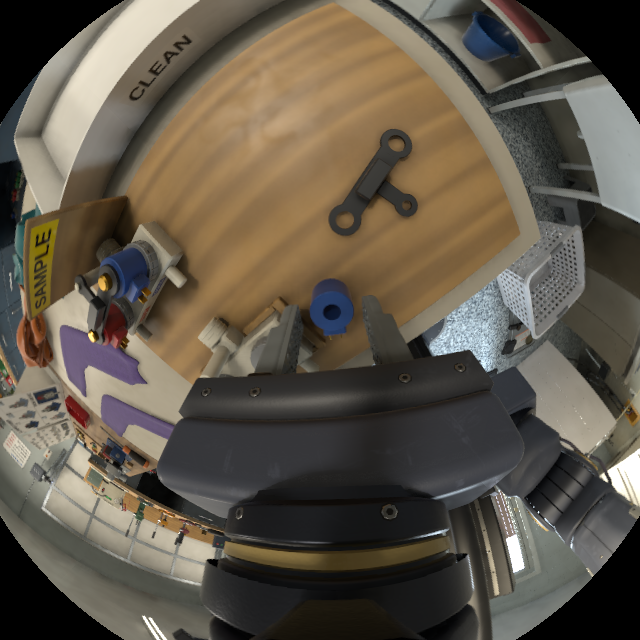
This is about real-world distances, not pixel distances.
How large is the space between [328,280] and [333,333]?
42mm

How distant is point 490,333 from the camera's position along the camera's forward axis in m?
1.228

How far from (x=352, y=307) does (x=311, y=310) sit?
0.029m

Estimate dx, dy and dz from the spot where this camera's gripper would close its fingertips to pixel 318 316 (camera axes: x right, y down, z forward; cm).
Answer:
(-0.9, 0.3, 0.0)

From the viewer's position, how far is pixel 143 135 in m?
0.112

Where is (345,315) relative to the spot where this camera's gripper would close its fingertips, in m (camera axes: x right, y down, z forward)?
(0.010, 0.002, -0.001)

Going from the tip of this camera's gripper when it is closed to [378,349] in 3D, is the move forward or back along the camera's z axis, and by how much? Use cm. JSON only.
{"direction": "back", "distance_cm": 5.9}

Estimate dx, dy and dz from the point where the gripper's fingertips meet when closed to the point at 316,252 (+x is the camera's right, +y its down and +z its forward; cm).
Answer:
(-1.1, -4.6, 0.4)

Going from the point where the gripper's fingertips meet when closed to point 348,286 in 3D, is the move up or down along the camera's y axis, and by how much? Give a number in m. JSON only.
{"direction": "up", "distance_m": 0.021}

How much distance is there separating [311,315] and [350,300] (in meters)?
0.030

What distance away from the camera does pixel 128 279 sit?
0.386ft

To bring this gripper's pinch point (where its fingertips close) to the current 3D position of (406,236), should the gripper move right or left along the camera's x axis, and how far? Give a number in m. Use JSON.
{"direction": "right", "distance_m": 0.059}

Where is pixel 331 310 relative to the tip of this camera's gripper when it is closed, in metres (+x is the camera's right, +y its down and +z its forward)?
(0.001, -0.002, 0.015)

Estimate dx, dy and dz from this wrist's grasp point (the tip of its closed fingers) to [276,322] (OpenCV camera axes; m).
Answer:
(-0.042, 0.008, 0.011)

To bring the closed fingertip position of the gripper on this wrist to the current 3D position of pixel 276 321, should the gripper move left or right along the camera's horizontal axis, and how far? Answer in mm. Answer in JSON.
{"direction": "left", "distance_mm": 42}

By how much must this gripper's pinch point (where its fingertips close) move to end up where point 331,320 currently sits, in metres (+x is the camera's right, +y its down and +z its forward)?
(0.000, 0.006, 0.001)

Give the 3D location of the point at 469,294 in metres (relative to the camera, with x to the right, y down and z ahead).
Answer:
(0.148, -0.025, 0.190)

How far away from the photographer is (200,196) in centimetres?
14.3

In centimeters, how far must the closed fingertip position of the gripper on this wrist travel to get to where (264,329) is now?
5.7

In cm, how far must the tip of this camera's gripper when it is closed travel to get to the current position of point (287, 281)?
4.6
